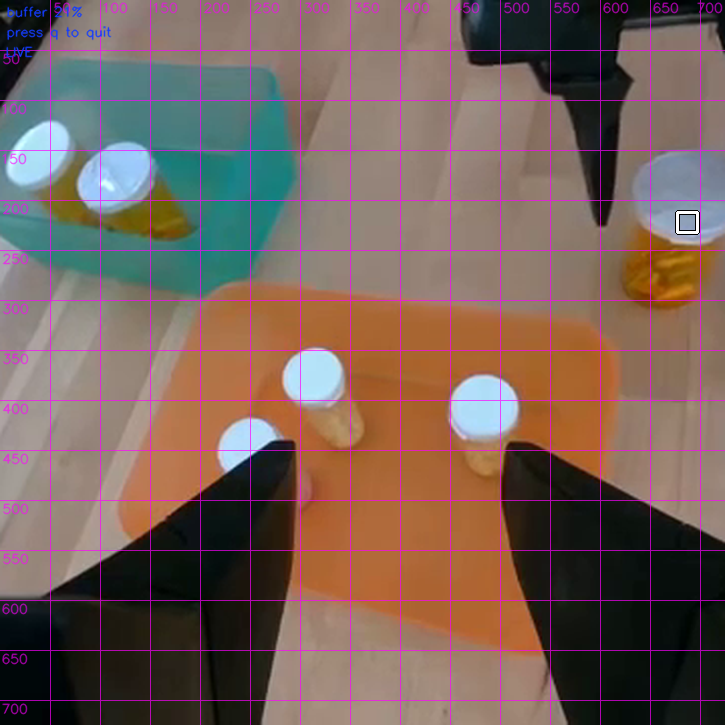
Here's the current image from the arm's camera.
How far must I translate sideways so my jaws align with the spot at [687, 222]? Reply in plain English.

13.7 cm to the right to line up with the spot at [687, 222].

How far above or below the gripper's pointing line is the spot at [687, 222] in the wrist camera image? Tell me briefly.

Roughly 2.0 cm up.

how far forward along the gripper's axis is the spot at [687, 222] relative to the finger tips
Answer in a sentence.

It's 18.3 cm.

